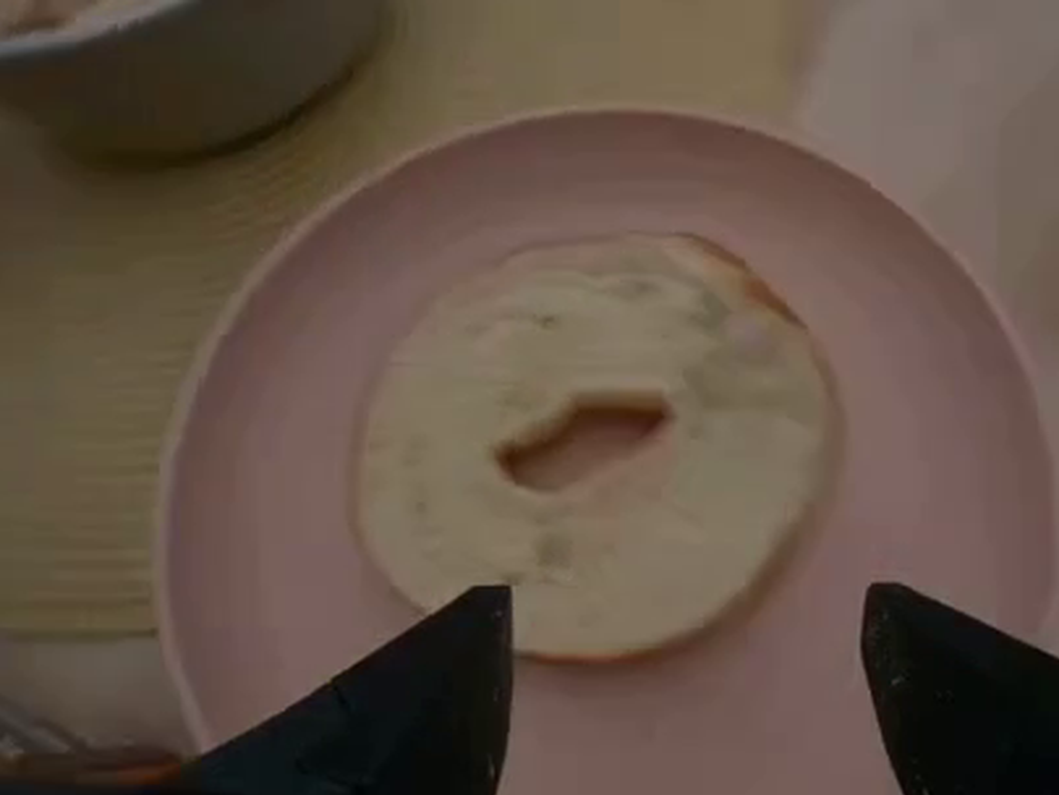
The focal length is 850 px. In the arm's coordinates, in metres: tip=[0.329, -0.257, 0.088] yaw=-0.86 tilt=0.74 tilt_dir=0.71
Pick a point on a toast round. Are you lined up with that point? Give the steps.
Toast round: pixel (600, 448)
Where the gripper would land if lowered vertically: (670, 715)
Gap right in the image ≈ -0.016 m
Gap up in the image ≈ 0.058 m
Image right, in the arm's axes = (cos(yaw), sin(yaw)) = (cos(-0.86), sin(-0.86)) = (0.652, -0.758)
Image up, in the arm's axes = (-sin(yaw), cos(yaw)) = (0.758, 0.652)
Move = gap right × image right + gap up × image up = -0.016 × (0.652, -0.758) + 0.058 × (0.758, 0.652) = (0.034, 0.050) m
New position = tip + move = (0.329, -0.257) + (0.034, 0.050) = (0.363, -0.207) m
Length of the move = √(0.034² + 0.050²) = 0.060 m
Lined up (within 0.02 m)? 0.060 ≥ 0.02, so no
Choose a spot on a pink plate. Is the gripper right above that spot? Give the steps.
Pink plate: pixel (307, 367)
Where the gripper would land if lowered vertically: (670, 715)
Gap right in the image ≈ -0.089 m
Gap up in the image ≈ 0.082 m
Image right, in the arm's axes = (cos(yaw), sin(yaw)) = (cos(-0.86), sin(-0.86)) = (0.652, -0.758)
Image up, in the arm's axes = (-sin(yaw), cos(yaw)) = (0.758, 0.652)
Move = gap right × image right + gap up × image up = -0.089 × (0.652, -0.758) + 0.082 × (0.758, 0.652) = (0.004, 0.121) m
New position = tip + move = (0.329, -0.257) + (0.004, 0.121) = (0.333, -0.136) m
Length of the move = √(0.004² + 0.121²) = 0.121 m
Lined up (within 0.02 m)? 0.121 ≥ 0.02, so no
